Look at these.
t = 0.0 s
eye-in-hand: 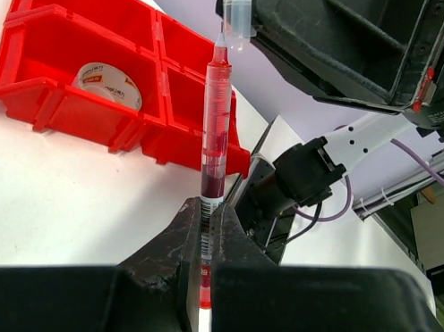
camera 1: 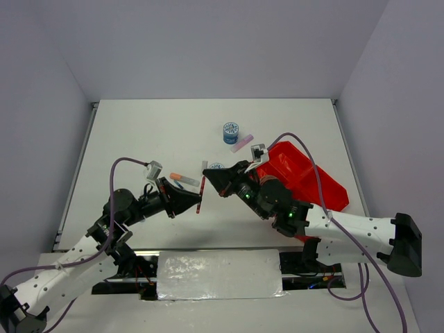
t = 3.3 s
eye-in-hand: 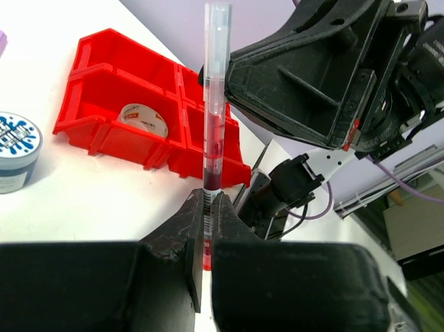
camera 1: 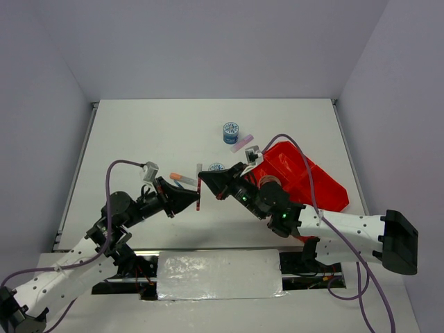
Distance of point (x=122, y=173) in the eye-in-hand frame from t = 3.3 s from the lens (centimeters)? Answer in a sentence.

The camera is separated from point (x=122, y=173) in the eye-in-hand frame from t = 3.3 s by 42.3 cm.

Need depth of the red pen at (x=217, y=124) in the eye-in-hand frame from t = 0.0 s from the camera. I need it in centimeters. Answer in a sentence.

From the look of it, the red pen at (x=217, y=124) in the eye-in-hand frame from t = 0.0 s is 12.3 cm from the camera.

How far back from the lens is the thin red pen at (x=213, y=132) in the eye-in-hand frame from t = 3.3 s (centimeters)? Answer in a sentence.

The thin red pen at (x=213, y=132) in the eye-in-hand frame from t = 3.3 s appears at a camera distance of 12.7 cm.

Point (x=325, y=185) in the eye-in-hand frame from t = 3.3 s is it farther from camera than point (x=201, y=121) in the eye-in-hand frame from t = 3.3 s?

yep

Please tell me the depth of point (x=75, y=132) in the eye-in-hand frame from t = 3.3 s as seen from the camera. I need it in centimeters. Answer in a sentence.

The depth of point (x=75, y=132) in the eye-in-hand frame from t = 3.3 s is 37.2 cm.

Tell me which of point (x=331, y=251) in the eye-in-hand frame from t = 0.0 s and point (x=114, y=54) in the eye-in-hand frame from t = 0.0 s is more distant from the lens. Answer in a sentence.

Depth comparison of point (x=331, y=251) in the eye-in-hand frame from t = 0.0 s and point (x=114, y=54) in the eye-in-hand frame from t = 0.0 s: the farther is point (x=331, y=251) in the eye-in-hand frame from t = 0.0 s.

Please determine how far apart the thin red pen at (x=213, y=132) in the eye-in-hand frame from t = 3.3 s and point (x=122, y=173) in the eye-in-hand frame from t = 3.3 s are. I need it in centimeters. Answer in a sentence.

Between the thin red pen at (x=213, y=132) in the eye-in-hand frame from t = 3.3 s and point (x=122, y=173) in the eye-in-hand frame from t = 3.3 s, the distance is 33.3 cm.

